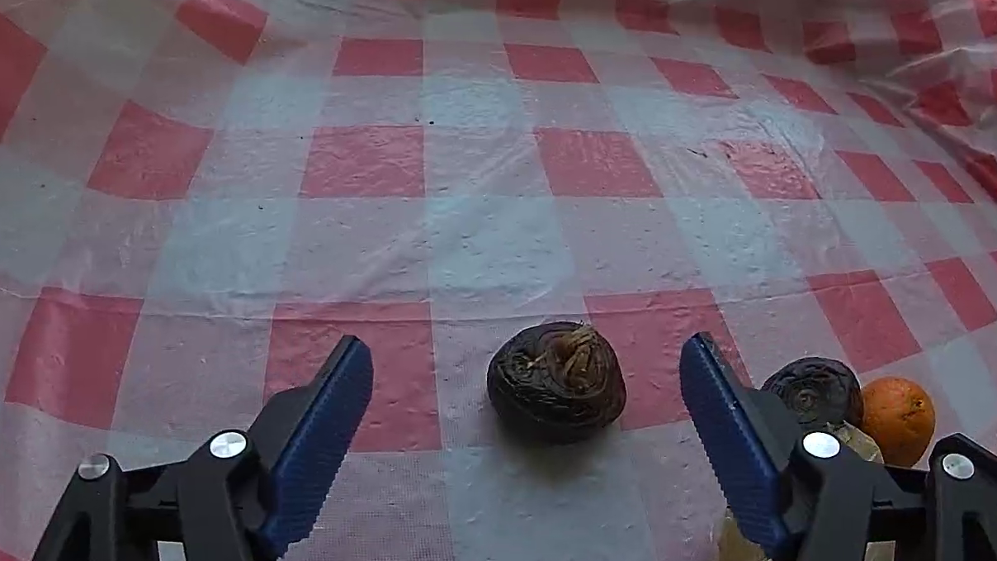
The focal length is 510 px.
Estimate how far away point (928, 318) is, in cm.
20.6
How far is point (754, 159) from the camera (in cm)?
28.4
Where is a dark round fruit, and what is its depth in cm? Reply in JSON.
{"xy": [555, 382], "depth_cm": 13.7}
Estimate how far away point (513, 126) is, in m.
0.265
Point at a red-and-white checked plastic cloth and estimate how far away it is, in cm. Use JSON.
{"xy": [211, 103], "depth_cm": 23.5}
